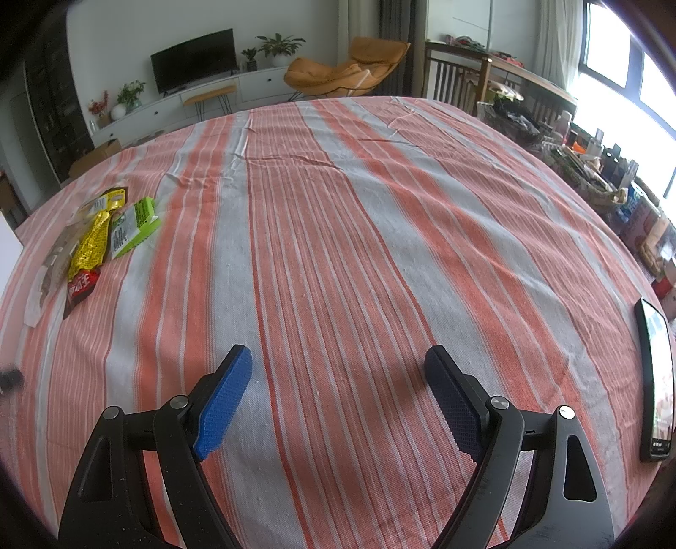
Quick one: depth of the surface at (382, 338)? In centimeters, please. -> 12.6
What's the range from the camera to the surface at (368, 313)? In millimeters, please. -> 135
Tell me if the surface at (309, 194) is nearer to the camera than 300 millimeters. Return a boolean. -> True
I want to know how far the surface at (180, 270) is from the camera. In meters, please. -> 0.155
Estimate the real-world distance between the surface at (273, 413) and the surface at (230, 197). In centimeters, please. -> 17.7
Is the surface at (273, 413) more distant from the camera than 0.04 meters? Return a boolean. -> True
